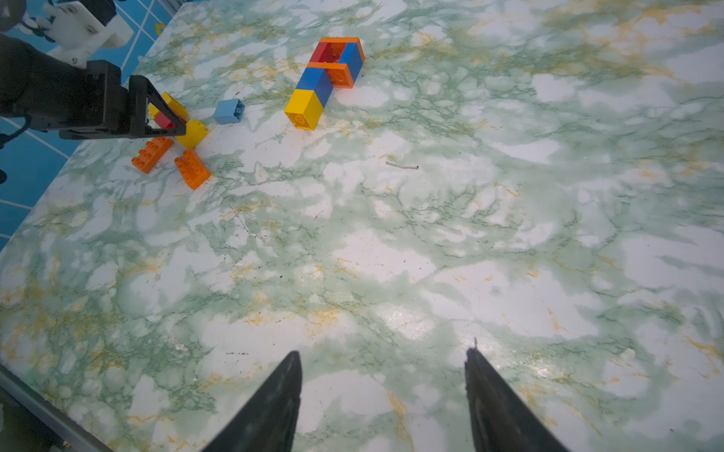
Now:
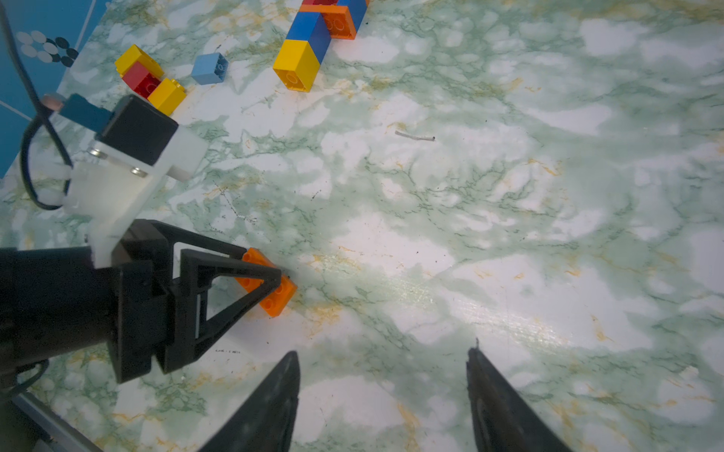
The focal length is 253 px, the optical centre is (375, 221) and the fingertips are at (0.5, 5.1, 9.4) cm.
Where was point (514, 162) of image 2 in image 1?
[482, 185]
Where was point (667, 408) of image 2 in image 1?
[612, 384]
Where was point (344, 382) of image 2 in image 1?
[341, 376]
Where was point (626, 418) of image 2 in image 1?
[579, 395]
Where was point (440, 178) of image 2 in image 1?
[423, 199]
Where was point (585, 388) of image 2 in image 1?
[545, 371]
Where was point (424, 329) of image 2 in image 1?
[410, 326]
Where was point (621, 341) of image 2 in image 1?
[573, 329]
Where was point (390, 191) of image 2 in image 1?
[382, 210]
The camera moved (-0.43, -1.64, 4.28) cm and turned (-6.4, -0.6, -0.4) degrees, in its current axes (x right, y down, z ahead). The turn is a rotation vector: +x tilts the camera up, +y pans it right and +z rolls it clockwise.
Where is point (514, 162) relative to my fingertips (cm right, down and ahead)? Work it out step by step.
Match in image 1: (482, 185)
Lens distortion: small
Without the rotation = (482, 185) rotated by (6.4, 0.6, 0.4) degrees = (488, 156)
Shift in x = 488 − 514 = -26 px
Pixels from centre = 488 − 375 = 113 px
Depth = (focal length × move right − pixels from centre × move ahead) / shift = (253 × (-0.43) − 113 × 4.28) / (-26) = (-108.79 − 483.64) / (-26) = -592.43 / (-26) = 22.8 cm
Right of the camera ≈ 12.4 cm
Down from the camera ≈ -5.0 cm
From the fingertips = (right, down, depth) − fingertips = (12.4, -5.0, 22.8) − (0.5, 5.1, 9.4) = (11.9, -10.1, 13.4) cm
Would closing now pinch that exact spot? no
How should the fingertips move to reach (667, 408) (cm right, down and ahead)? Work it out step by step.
Match in image 1: (612, 384)
Lens distortion: small
Without the rotation = (612, 384) rotated by (6.4, 0.6, 0.4) degrees = (601, 349)
Shift in x = 601 − 667 = -66 px
Pixels from centre = 601 − 375 = 226 px
Depth = (focal length × move right − pixels from centre × move ahead) / shift = (253 × (-0.43) − 226 × 4.28) / (-66) = (-108.79 − 967.28) / (-66) = -1076.07 / (-66) = 16.3 cm
Right of the camera ≈ 18.9 cm
Down from the camera ≈ 11.4 cm
From the fingertips = (right, down, depth) − fingertips = (18.9, 11.4, 16.3) − (0.5, 5.1, 9.4) = (18.4, 6.3, 6.9) cm
Would closing now pinch that exact spot? no
